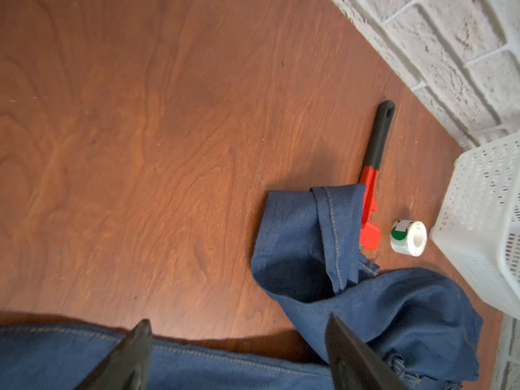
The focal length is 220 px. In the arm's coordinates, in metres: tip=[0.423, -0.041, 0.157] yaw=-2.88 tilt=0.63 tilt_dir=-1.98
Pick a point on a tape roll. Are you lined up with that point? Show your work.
Tape roll: pixel (408, 236)
Going straight down, the gripper lands at: (179, 256)
Gap right in the image ~ 0.355 m
Gap up in the image ~ 0.003 m
Image right, in the arm's axes = (cos(yaw), sin(yaw)) = (cos(-2.88), sin(-2.88)) = (-0.966, -0.259)
Image up, in the arm's axes = (-sin(yaw), cos(yaw)) = (0.259, -0.966)
Move = gap right * image right + gap up * image up = 0.355 * (-0.966, -0.259) + 0.003 * (0.259, -0.966) = (-0.342, -0.095) m
Target = tip + move = (0.423, -0.041) + (-0.342, -0.095) = (0.081, -0.136) m
Length of the move = sqrt((-0.342)**2 + (-0.095)**2) = 0.355 m
Lined up (within 0.02 m)? 0.355 >= 0.02, so no
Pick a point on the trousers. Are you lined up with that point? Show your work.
Trousers: pixel (302, 257)
Going straight down, the gripper lands at: (179, 256)
Gap right in the image ~ 0.159 m
Gap up in the image ~ -0.015 m
Image right, in the arm's axes = (cos(yaw), sin(yaw)) = (cos(-2.88), sin(-2.88)) = (-0.966, -0.259)
Image up, in the arm's axes = (-sin(yaw), cos(yaw)) = (0.259, -0.966)
Move = gap right * image right + gap up * image up = 0.159 * (-0.966, -0.259) + (-0.015) * (0.259, -0.966) = (-0.157, -0.027) m
Target = tip + move = (0.423, -0.041) + (-0.157, -0.027) = (0.266, -0.068) m
Length of the move = sqrt((-0.157)**2 + (-0.027)**2) = 0.159 m
Lined up (within 0.02 m)? 0.159 >= 0.02, so no
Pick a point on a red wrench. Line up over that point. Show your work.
Red wrench: pixel (371, 205)
Going straight down, the gripper lands at: (179, 256)
Gap right in the image ~ 0.272 m
Gap up in the image ~ 0.049 m
Image right, in the arm's axes = (cos(yaw), sin(yaw)) = (cos(-2.88), sin(-2.88)) = (-0.966, -0.259)
Image up, in the arm's axes = (-sin(yaw), cos(yaw)) = (0.259, -0.966)
Move = gap right * image right + gap up * image up = 0.272 * (-0.966, -0.259) + 0.049 * (0.259, -0.966) = (-0.250, -0.118) m
Target = tip + move = (0.423, -0.041) + (-0.250, -0.118) = (0.173, -0.159) m
Length of the move = sqrt((-0.250)**2 + (-0.118)**2) = 0.276 m
Lined up before the move (within 0.02 m)? 0.276 >= 0.02, so no
